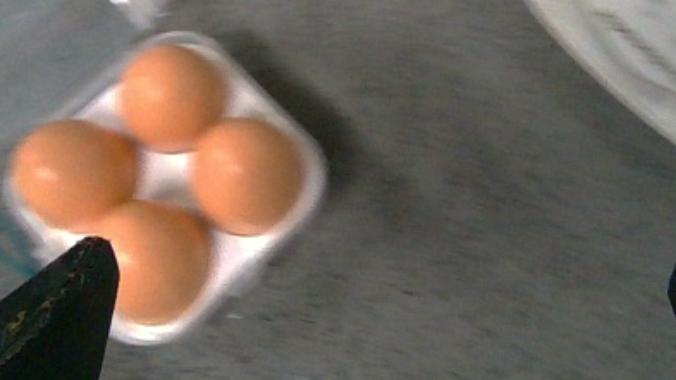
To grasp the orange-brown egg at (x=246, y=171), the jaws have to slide left.
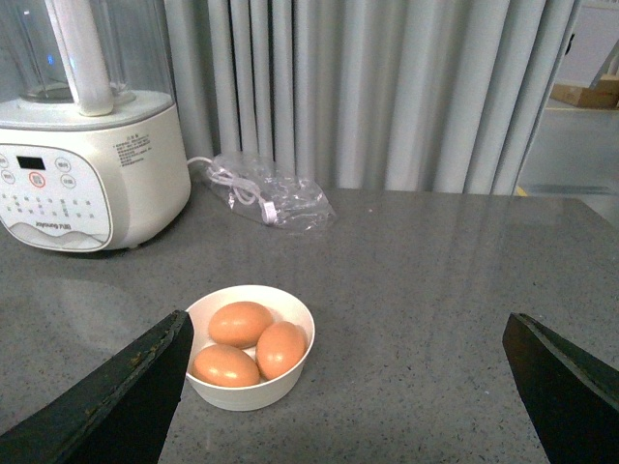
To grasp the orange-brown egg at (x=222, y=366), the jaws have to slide left.
